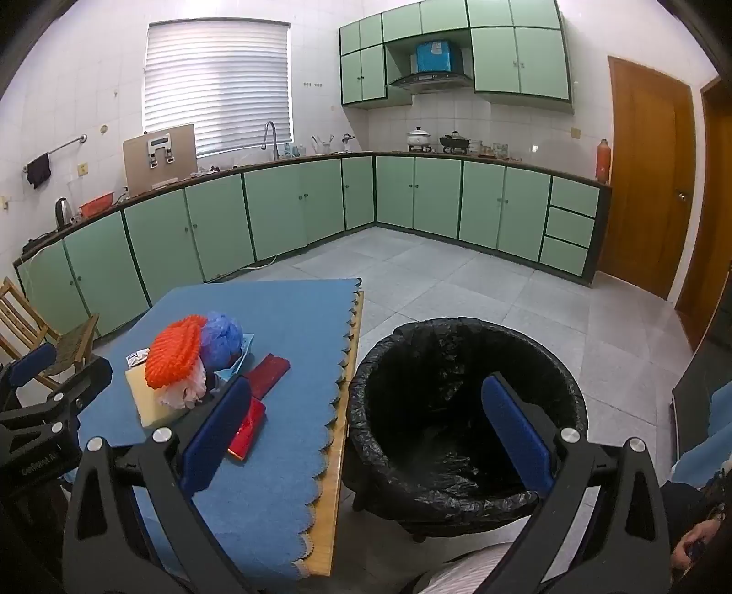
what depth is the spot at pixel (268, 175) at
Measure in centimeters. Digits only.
180
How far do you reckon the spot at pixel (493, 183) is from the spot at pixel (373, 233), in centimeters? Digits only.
121
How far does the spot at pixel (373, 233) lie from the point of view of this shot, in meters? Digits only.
2.62
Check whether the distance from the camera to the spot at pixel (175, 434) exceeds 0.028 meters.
Yep
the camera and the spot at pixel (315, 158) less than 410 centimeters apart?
Yep
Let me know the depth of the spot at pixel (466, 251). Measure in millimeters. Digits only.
2190
